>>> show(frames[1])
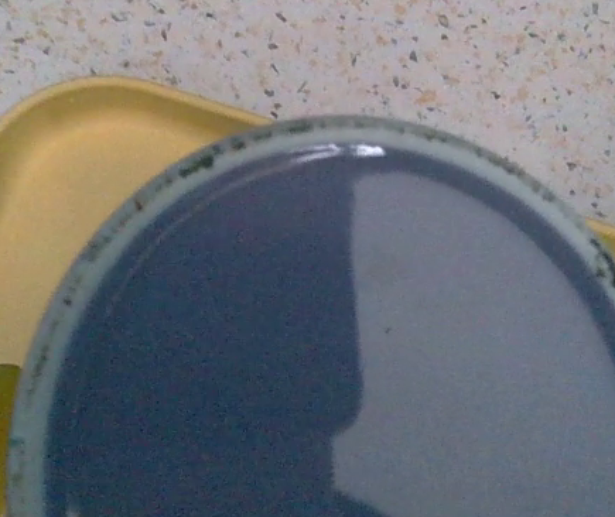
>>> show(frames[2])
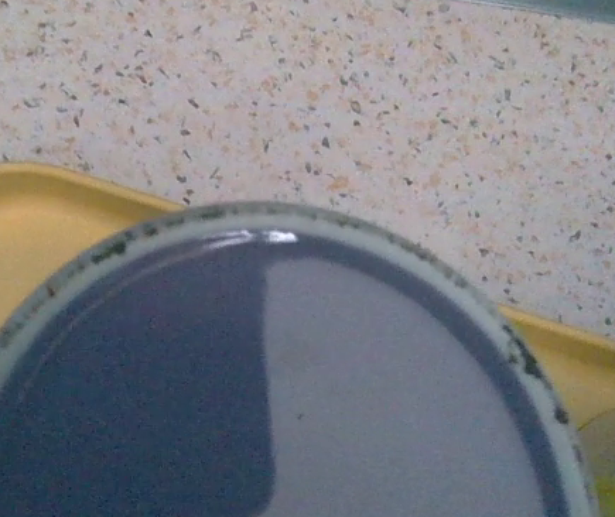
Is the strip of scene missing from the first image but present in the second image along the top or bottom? top
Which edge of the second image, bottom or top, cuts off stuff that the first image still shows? bottom
